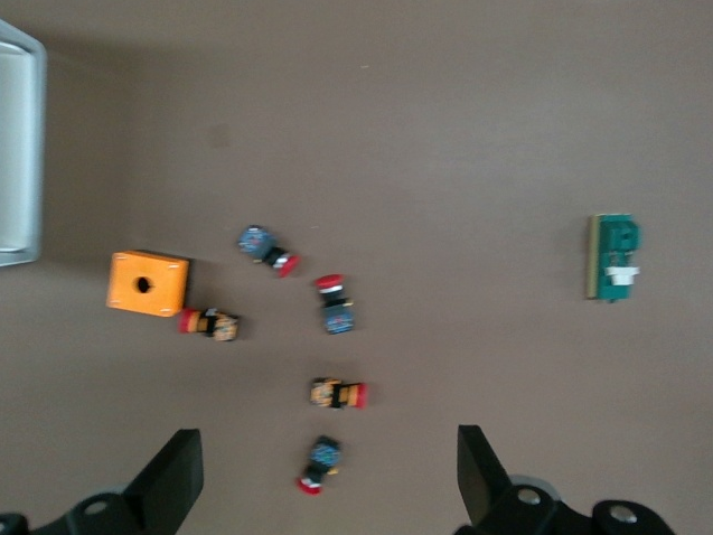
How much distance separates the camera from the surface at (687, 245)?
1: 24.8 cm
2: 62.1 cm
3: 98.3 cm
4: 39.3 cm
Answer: 2: 62.1 cm
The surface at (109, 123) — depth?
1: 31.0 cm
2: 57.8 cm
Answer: 2: 57.8 cm
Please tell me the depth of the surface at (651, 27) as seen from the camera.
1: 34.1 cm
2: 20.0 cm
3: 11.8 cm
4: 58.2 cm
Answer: 4: 58.2 cm
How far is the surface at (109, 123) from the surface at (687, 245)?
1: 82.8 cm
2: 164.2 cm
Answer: 1: 82.8 cm
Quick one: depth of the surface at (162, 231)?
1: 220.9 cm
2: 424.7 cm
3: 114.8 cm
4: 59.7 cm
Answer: 4: 59.7 cm
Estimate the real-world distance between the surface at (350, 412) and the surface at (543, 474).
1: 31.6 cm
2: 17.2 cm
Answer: 1: 31.6 cm
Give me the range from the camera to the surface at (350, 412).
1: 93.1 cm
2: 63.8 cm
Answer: 2: 63.8 cm
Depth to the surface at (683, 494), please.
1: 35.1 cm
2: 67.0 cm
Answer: 2: 67.0 cm
